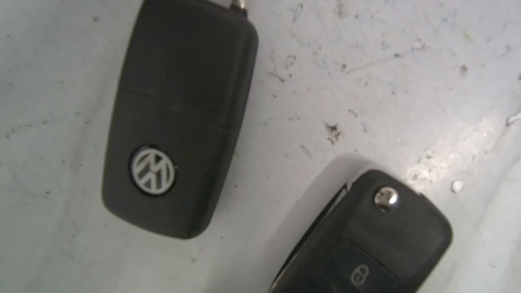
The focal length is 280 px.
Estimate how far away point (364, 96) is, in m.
0.08
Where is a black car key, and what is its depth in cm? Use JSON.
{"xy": [193, 47], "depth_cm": 7.0}
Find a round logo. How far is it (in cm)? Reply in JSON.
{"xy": [152, 165], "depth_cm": 7.4}
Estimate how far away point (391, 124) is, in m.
0.08
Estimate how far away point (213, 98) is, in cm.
7.1
